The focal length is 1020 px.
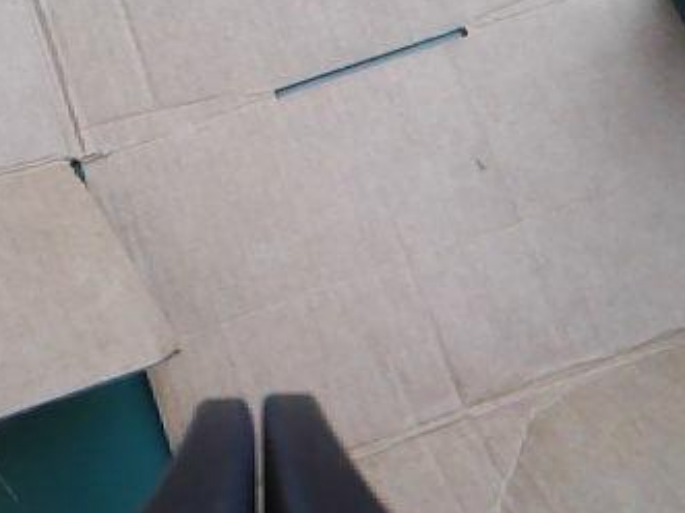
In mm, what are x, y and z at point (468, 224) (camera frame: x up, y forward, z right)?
(9, 290, 35)

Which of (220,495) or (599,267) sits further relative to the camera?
(599,267)

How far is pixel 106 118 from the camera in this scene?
0.941 ft

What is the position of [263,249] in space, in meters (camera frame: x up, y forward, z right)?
(0.002, 0.285, -0.022)

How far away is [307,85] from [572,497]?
0.133m

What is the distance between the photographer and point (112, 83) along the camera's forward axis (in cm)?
28.9

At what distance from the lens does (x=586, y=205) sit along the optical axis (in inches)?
11.56

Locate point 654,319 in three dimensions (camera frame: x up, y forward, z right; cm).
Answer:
(-1.7, 29.0, 8.4)

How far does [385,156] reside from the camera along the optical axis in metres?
0.292

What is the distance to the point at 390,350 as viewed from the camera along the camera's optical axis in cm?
28.3

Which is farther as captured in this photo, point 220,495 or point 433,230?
point 433,230

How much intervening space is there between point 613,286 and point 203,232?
11.4 cm

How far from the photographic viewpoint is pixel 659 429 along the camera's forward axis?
0.285 meters

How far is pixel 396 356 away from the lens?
0.928ft

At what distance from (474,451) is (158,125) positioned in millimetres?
125

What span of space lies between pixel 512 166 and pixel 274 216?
0.069 m

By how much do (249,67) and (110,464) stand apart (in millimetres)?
118

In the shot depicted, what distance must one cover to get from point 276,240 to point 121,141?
0.053 m

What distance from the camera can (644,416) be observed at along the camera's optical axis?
0.937 ft

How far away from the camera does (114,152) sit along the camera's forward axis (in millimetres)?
285
